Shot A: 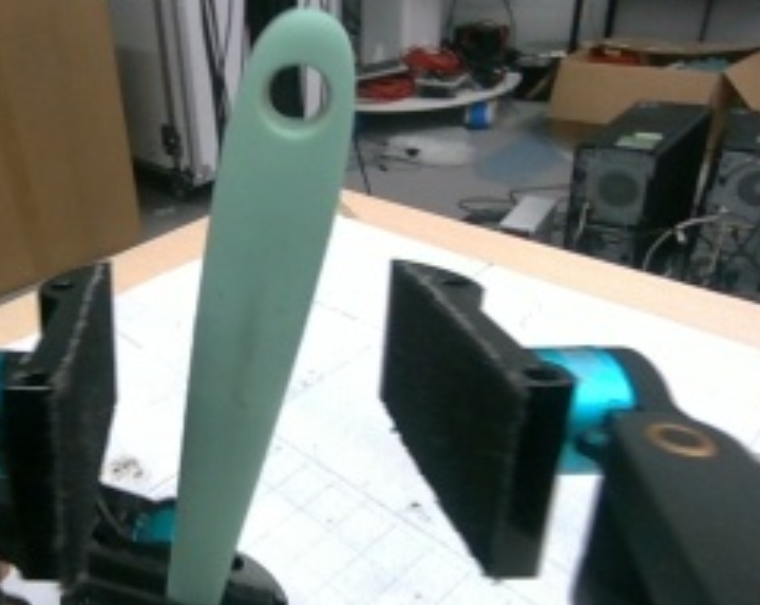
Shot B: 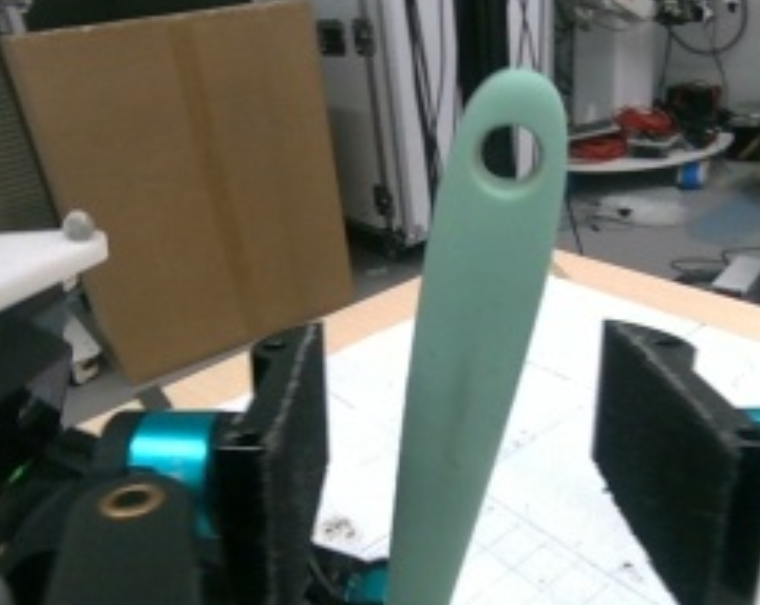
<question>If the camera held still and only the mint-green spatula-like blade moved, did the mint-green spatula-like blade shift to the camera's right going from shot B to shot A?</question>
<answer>no</answer>
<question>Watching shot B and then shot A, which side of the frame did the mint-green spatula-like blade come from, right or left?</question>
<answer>right</answer>
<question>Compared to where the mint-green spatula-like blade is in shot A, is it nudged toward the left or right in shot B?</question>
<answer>right</answer>
